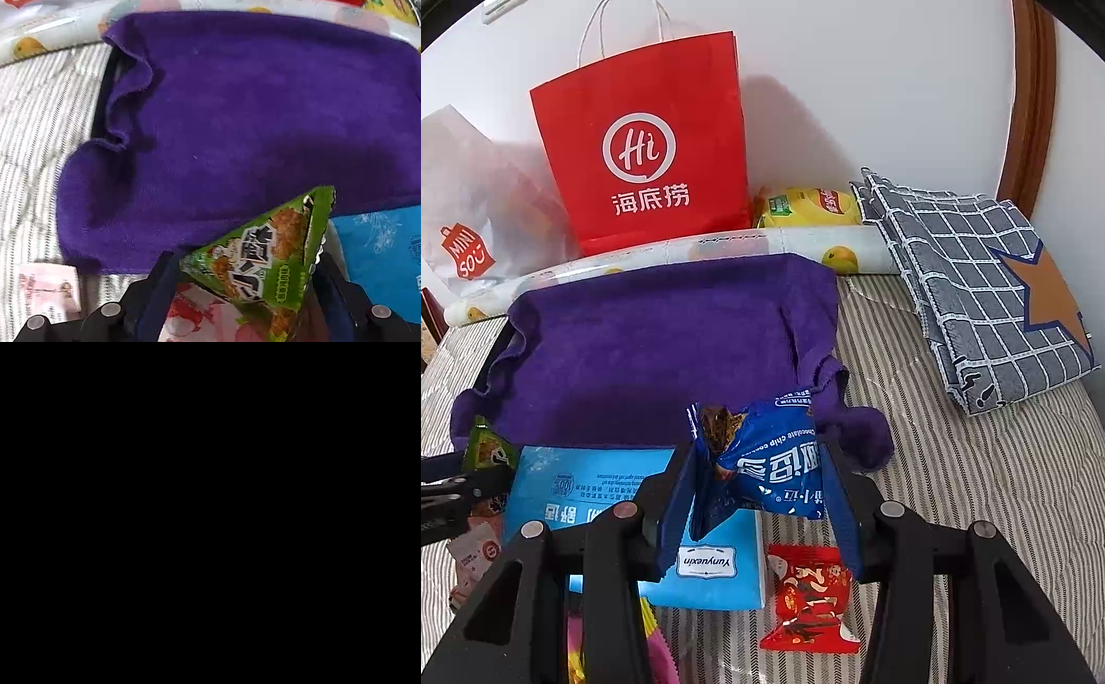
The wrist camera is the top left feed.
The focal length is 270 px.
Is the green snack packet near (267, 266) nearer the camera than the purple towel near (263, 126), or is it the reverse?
green snack packet
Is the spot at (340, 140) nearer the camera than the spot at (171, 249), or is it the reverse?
spot at (171, 249)
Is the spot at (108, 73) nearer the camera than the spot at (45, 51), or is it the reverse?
spot at (108, 73)
